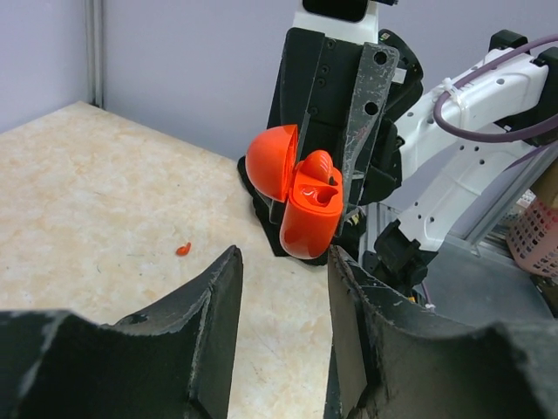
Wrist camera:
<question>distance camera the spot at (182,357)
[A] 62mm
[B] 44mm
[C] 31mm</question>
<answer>A</answer>
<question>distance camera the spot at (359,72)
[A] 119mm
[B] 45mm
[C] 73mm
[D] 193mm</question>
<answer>D</answer>
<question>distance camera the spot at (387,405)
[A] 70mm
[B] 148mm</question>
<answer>A</answer>
